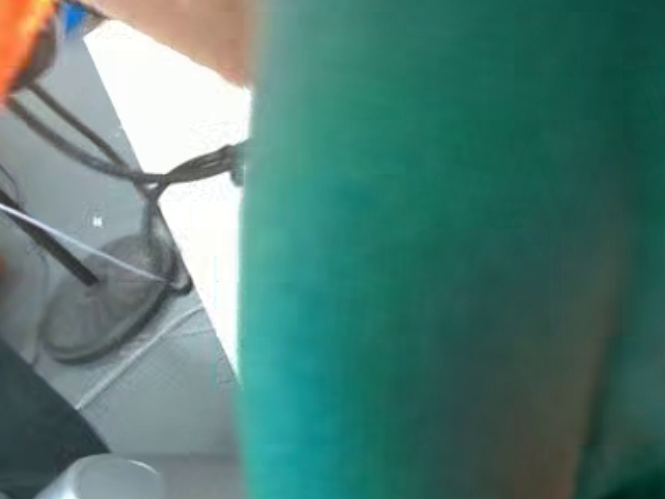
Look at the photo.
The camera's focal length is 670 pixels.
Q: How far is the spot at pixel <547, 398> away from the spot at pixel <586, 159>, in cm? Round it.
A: 2cm
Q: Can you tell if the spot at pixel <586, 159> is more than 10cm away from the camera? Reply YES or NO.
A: NO
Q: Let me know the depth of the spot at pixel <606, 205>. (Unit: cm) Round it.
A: 5cm
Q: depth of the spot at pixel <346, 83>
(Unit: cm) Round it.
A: 5cm
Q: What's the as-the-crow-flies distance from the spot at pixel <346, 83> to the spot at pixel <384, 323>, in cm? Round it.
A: 2cm
